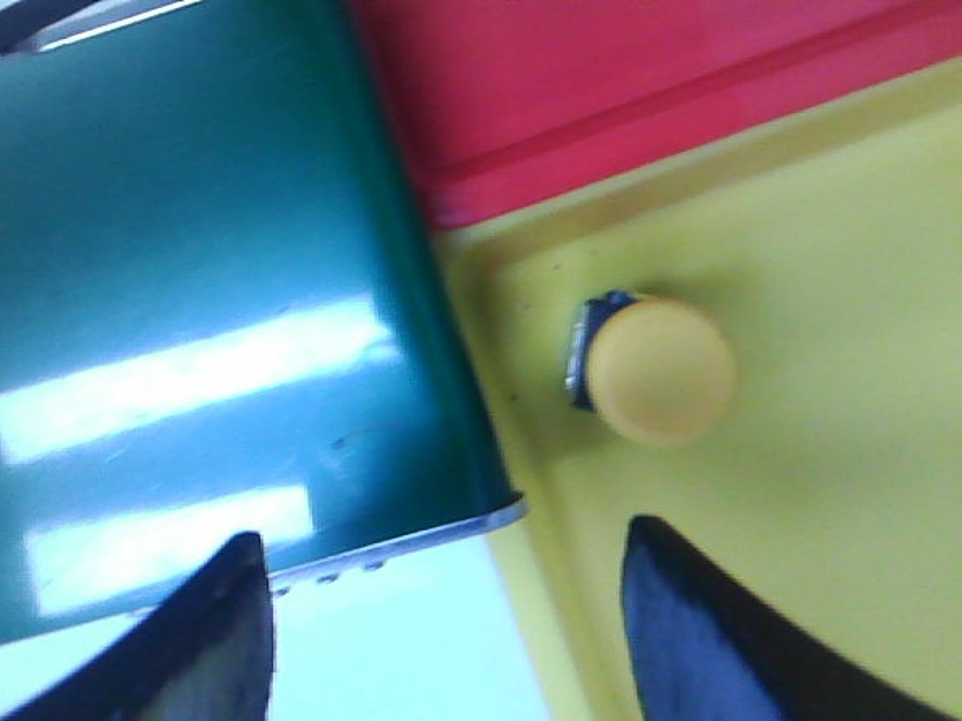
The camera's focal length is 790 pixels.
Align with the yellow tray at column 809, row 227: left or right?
Right.

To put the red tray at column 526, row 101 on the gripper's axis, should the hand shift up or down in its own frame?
Up.

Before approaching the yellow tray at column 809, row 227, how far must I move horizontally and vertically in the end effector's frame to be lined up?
Right: 12.2 cm, up: 2.0 cm.

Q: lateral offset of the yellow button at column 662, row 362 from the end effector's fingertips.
Right: 5.2 cm.

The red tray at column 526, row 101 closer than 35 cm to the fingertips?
Yes.

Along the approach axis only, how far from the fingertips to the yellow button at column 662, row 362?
Approximately 9.1 cm.

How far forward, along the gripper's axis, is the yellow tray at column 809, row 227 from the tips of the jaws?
Approximately 17.6 cm.

